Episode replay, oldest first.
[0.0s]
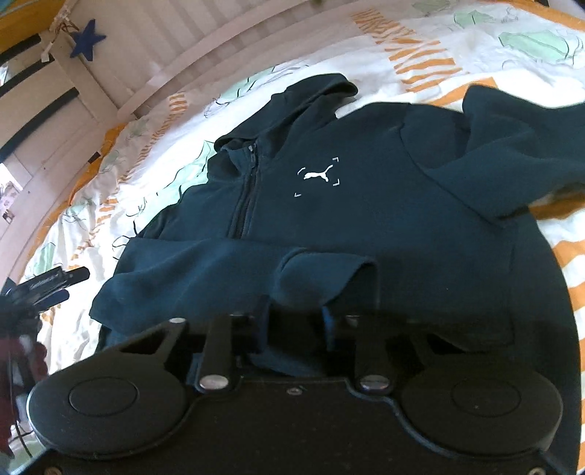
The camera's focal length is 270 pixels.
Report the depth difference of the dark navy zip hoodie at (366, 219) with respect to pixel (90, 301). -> Something like -6.6 inches.
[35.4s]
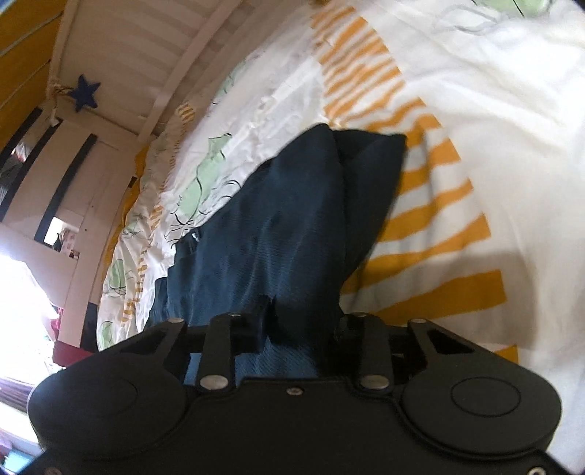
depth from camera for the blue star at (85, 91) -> Around 39.6 inches.
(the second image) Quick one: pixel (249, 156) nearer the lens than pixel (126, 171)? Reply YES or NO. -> YES.
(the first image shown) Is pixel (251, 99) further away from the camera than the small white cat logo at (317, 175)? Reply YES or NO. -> YES.
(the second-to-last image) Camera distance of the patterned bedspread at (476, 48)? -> Depth: 10.6 inches.
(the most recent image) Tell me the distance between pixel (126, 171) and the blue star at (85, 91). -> My estimate is 22.8 inches.
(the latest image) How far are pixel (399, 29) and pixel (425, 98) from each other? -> roughly 5.2 inches
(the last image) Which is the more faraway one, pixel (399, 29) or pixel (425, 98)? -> Looks like pixel (399, 29).
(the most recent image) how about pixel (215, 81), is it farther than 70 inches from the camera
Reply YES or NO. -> NO.
